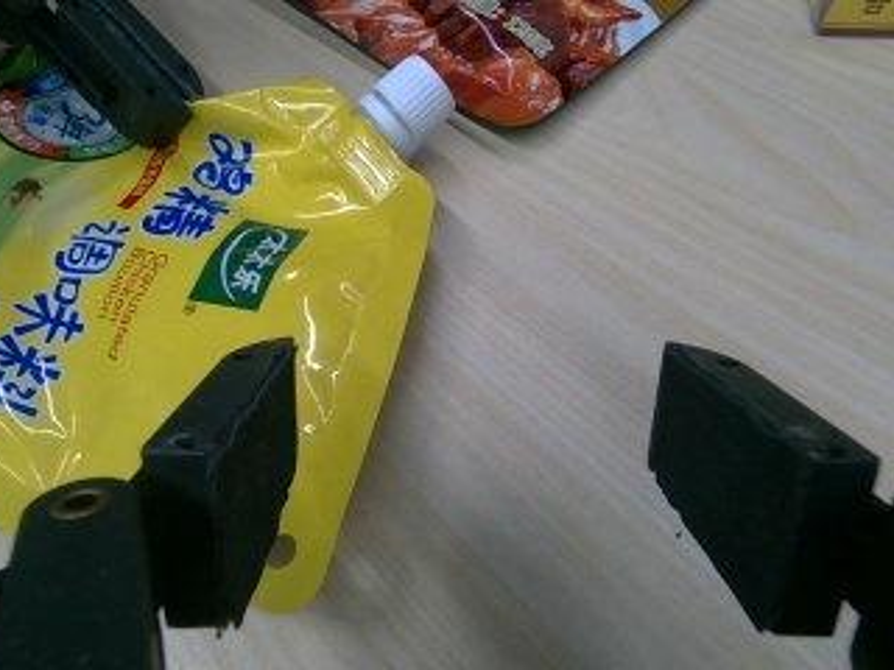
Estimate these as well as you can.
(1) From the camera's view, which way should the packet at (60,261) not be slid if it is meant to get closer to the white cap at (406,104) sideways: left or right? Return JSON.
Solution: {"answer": "left"}
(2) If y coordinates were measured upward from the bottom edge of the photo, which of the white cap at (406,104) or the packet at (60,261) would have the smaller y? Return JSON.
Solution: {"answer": "the packet"}
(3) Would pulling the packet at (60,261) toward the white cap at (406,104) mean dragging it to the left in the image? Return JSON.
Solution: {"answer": "no"}
